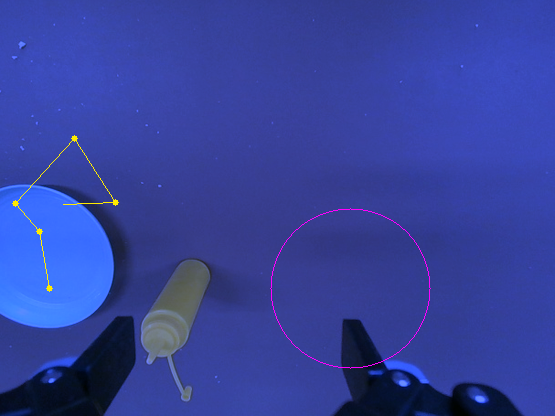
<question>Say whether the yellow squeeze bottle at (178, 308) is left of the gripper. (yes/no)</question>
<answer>Yes.</answer>
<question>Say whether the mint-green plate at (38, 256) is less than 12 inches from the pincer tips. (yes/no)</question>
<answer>No.</answer>
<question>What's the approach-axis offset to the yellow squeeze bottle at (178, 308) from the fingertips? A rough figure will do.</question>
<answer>8 inches.</answer>
